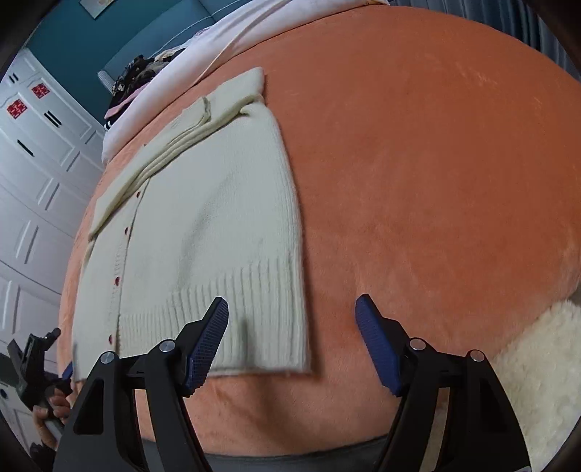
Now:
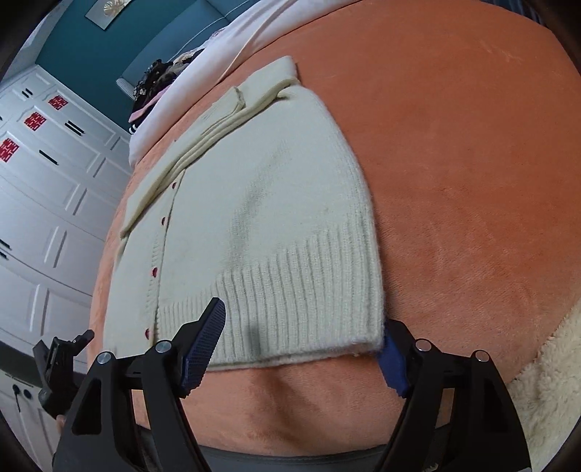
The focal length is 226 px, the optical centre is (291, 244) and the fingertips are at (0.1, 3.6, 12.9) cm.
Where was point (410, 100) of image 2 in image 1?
[365, 127]
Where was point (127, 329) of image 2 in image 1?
[93, 333]
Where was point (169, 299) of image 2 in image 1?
[129, 309]
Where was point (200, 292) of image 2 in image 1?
[154, 306]
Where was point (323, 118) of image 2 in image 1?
[273, 143]
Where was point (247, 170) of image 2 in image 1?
[199, 190]
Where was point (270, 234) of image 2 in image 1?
[209, 258]
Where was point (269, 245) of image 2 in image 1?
[211, 269]
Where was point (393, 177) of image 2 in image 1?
[328, 211]
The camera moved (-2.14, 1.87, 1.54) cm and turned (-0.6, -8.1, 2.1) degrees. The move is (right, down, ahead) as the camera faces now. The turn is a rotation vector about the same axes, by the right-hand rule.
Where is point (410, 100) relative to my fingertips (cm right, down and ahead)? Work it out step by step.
Match in image 1: (365, 127)
Lens distortion: too large to triangulate
Depth ≈ 15.3 cm
Right of the camera ≈ 10.9 cm
Down from the camera ≈ -13.1 cm
From the fingertips = (right, down, depth) − fingertips = (10.9, -13.1, 15.3) − (0.1, 3.6, 12.9) = (10.8, -16.7, 2.4) cm
Would closing now pinch that exact spot? no
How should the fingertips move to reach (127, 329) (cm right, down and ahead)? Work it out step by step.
Match in image 1: (93, 333)
Lens distortion: too large to triangulate
Depth ≈ 23.3 cm
Right of the camera ≈ -22.6 cm
Down from the camera ≈ 11.6 cm
From the fingertips = (right, down, depth) − fingertips = (-22.6, 11.6, 23.3) − (0.1, 3.6, 12.9) = (-22.7, 8.0, 10.4) cm
Would closing now pinch that exact spot? no
